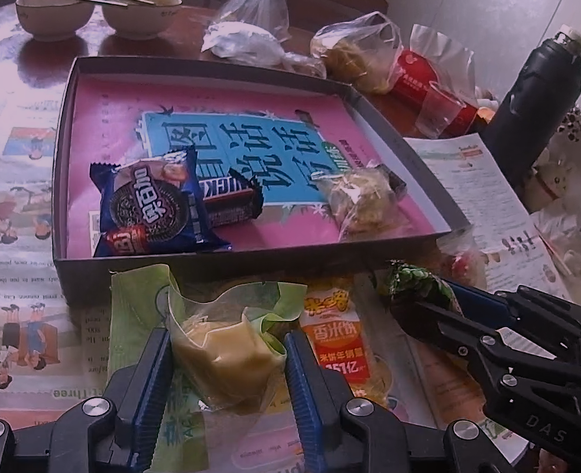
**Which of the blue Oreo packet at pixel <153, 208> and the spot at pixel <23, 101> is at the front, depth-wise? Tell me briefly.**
Looks like the blue Oreo packet at pixel <153, 208>.

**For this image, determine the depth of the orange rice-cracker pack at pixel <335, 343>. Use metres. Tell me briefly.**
Roughly 0.173 meters.

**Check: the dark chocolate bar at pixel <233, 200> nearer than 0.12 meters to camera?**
No.

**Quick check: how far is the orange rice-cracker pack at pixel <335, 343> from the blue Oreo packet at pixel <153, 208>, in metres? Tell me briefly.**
It's about 0.111 meters.

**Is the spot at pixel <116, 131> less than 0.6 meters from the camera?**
Yes.

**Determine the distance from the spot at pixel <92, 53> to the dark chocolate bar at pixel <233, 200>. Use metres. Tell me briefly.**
Around 0.311 meters, point to point.

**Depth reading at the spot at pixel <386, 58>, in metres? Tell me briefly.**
Looks like 0.511 meters.

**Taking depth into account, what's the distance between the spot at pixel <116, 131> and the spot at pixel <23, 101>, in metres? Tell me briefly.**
~0.116 meters

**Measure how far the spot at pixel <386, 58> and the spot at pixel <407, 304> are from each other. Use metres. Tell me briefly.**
Around 0.471 meters.

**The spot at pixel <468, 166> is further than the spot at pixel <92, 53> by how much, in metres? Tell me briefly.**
That's about 0.130 meters.

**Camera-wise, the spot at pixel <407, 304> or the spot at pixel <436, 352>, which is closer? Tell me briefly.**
The spot at pixel <407, 304>, it seems.

